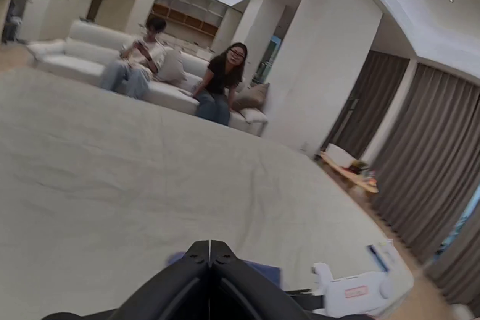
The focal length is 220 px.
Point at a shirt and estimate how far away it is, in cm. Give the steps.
Pixel: (222, 81)
Edge pixels: (212, 73), (241, 77)
Size in the image = √((241 − 212)² + (77 − 73)²) = 29 px
True size ≈ 29.0 cm
Distance = focal length × true size / size in the image = 220 × 29.0 / 29 = 220.0 cm
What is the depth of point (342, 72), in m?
2.040
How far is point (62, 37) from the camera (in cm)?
425.0
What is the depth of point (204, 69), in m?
2.511
